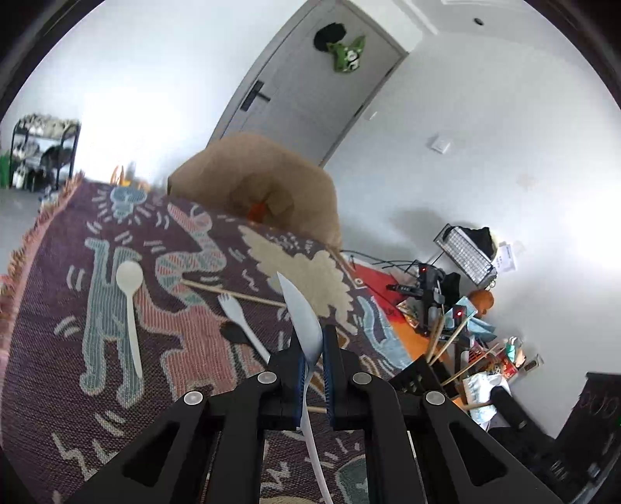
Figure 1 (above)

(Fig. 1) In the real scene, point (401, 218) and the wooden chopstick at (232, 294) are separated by 1.007 meters, point to point.
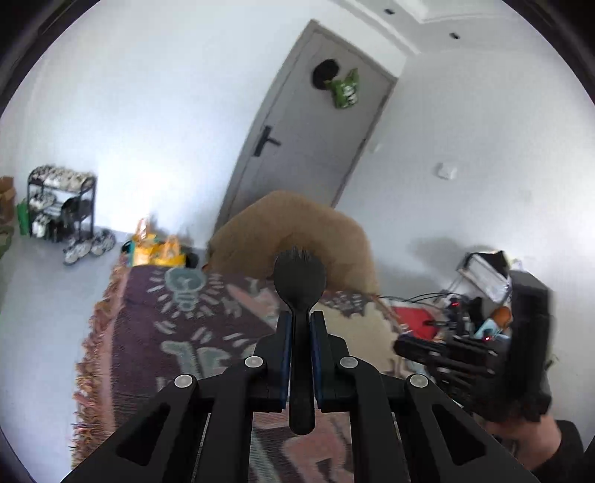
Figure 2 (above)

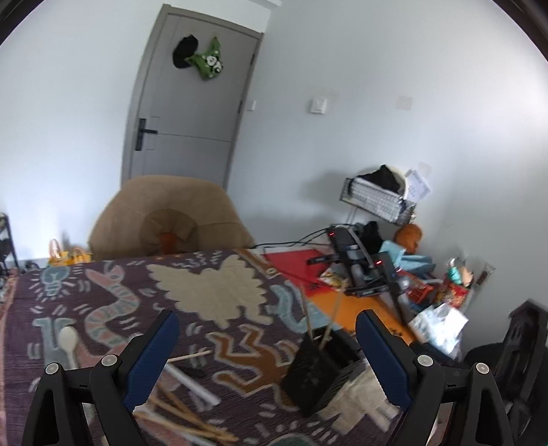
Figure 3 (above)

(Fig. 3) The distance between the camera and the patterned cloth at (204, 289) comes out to 0.473 meters.
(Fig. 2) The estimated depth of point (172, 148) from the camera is 1.180 meters.
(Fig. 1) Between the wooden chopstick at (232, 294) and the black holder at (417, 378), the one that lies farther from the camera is the wooden chopstick.
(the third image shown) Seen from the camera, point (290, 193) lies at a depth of 1.293 meters.
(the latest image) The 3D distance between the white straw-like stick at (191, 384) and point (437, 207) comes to 0.864 meters.
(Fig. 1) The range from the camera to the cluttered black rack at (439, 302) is 0.594 meters.
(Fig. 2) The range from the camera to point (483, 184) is 0.794 meters.
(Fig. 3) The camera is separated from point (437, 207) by 0.675 meters.
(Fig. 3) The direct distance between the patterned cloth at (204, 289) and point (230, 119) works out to 1.563 meters.
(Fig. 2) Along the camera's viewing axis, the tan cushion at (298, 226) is 0.721 meters out.
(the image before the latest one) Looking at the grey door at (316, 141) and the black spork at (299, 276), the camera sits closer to the black spork.
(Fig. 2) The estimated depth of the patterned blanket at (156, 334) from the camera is 0.262 meters.
